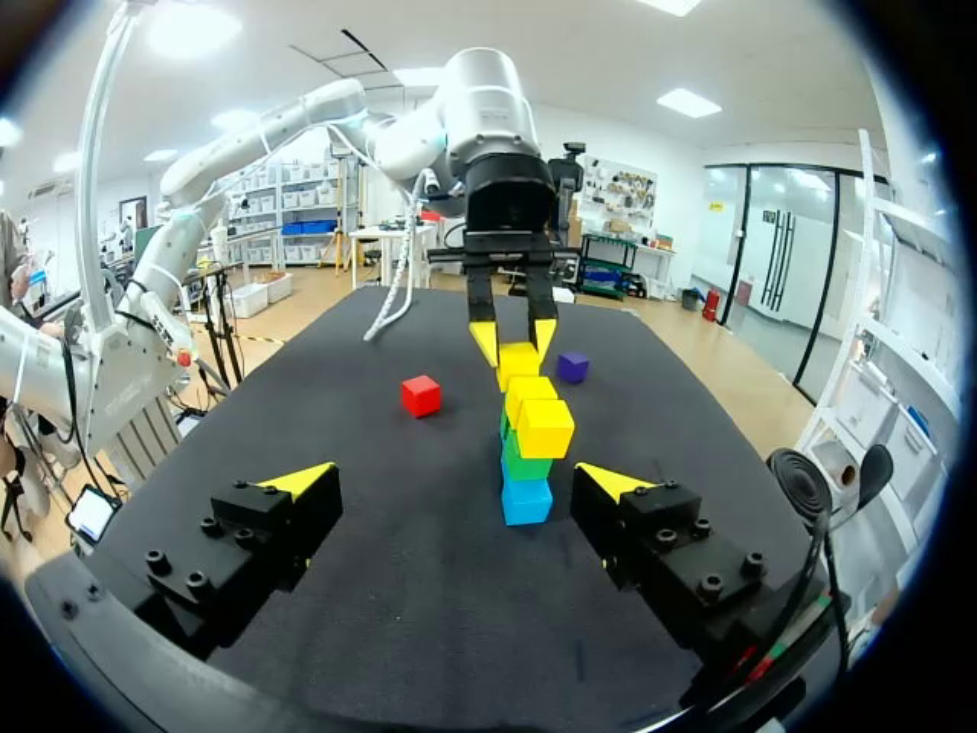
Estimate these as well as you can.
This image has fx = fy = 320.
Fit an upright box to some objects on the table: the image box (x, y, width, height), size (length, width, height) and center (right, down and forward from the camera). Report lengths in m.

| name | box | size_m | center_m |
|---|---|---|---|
| blue cube | [502, 460, 51, 67] | [0.032, 0.026, 0.031] | [0.028, 0.102, 0.228] |

